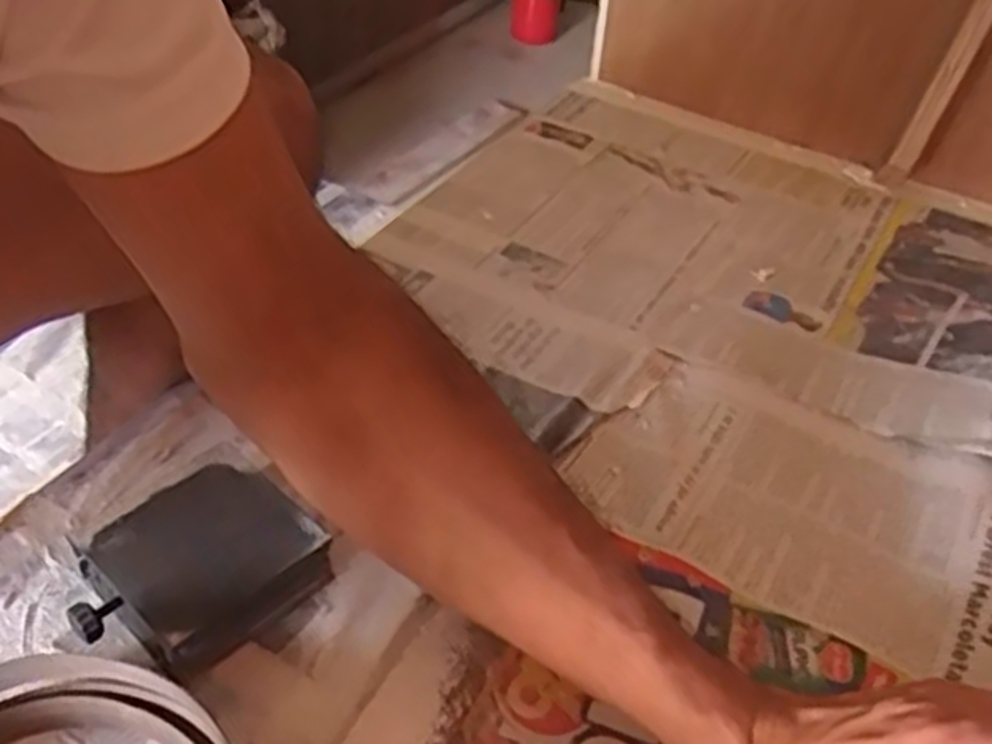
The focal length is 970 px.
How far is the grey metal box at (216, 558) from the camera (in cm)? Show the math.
Edges: (84, 640), (291, 498)
Physical size ≈ 12.0 cm
Apparent size = √((291 − 84)² + (640 − 498)²) = 251 px
Depth = focal length × physical size ÷ apparent size = 970 × 12.0 ÷ 251 = 46.4 cm
